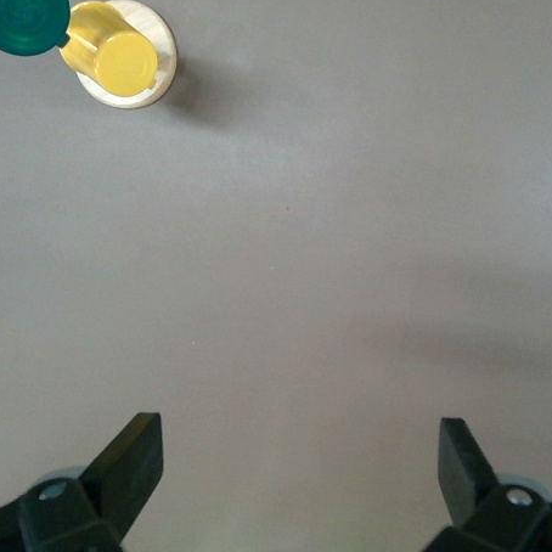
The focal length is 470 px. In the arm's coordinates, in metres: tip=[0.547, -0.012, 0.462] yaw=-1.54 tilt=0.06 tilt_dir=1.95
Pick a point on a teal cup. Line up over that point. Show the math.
Teal cup: at (11, 7)
Going straight down, the gripper lands at: (342, 274)
Offset right in the image ≈ -0.219 m
Offset up in the image ≈ 0.230 m
Image right, in the arm's axes = (cos(yaw), sin(yaw)) = (cos(-1.54), sin(-1.54)) = (0.031, -1.000)
Image up, in the arm's axes = (-sin(yaw), cos(yaw)) = (1.000, 0.031)
Move = offset right × image right + offset up × image up = -0.219 × (0.031, -1.000) + 0.230 × (1.000, 0.031) = (0.223, 0.226) m
New position = tip + move = (0.547, -0.012) + (0.223, 0.226) = (0.770, 0.214) m
Distance to move = √(0.223² + 0.226²) = 0.317 m
Lined up before moving (within 0.02 m)? 0.317 ≥ 0.02, so no
